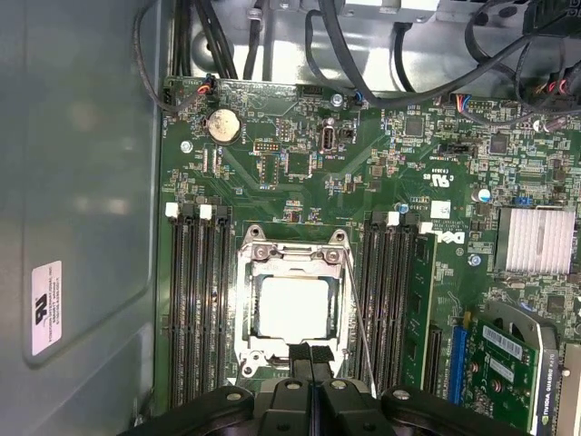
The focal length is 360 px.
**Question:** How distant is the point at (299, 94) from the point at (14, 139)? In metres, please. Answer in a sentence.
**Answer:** The direct distance between the point at (14, 139) and the point at (299, 94) works out to 0.165 m.

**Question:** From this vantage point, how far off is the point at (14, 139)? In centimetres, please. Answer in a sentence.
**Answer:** From the viewpoint of this photo, the point at (14, 139) is 10.7 cm away.

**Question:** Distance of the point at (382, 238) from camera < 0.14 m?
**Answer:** No

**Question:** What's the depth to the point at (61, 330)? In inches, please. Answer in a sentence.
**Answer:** The z-distance from the camera to the point at (61, 330) is 5.4 in.

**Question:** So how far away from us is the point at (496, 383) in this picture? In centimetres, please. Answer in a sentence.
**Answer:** Looking through the camera, the point at (496, 383) is about 20.2 cm away.

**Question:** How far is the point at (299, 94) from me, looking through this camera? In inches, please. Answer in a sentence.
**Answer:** From the viewpoint of this photo, the point at (299, 94) is 9.2 in away.

